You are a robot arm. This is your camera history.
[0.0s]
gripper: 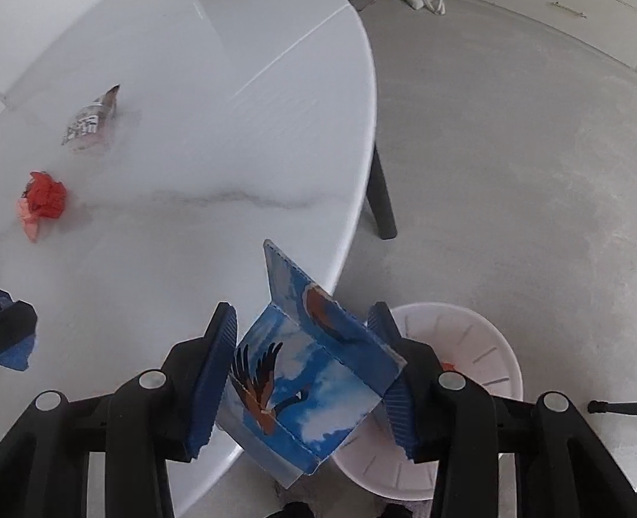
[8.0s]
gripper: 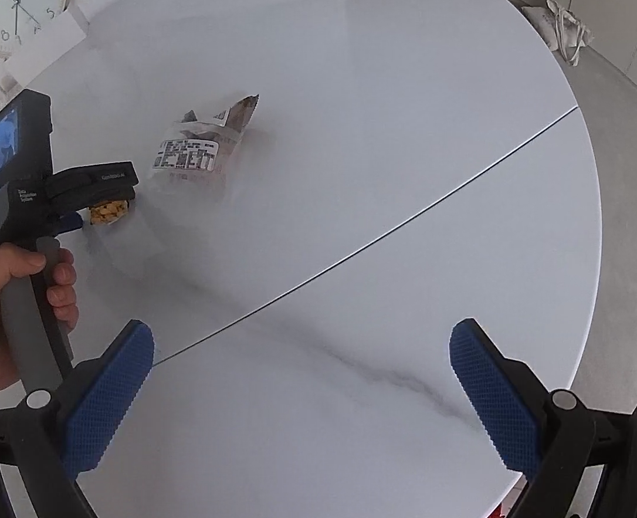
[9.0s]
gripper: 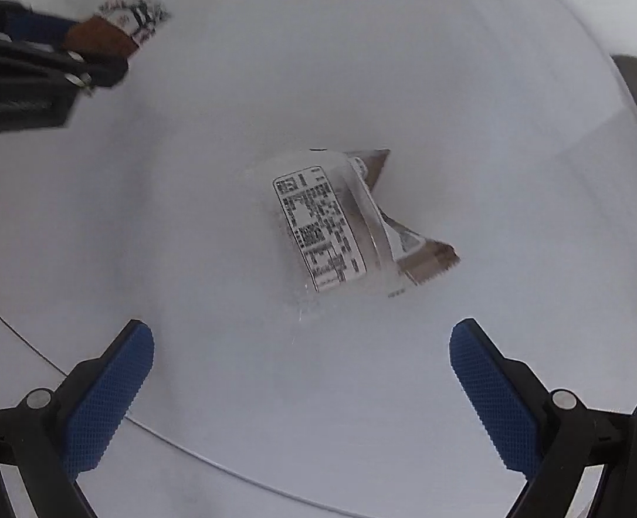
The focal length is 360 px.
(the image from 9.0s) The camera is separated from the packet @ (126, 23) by fourteen centimetres.
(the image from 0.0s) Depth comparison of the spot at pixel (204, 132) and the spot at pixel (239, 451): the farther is the spot at pixel (204, 132).
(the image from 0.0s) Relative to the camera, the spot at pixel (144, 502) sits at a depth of five centimetres.
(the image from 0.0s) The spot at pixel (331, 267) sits twenty-five centimetres from the camera.
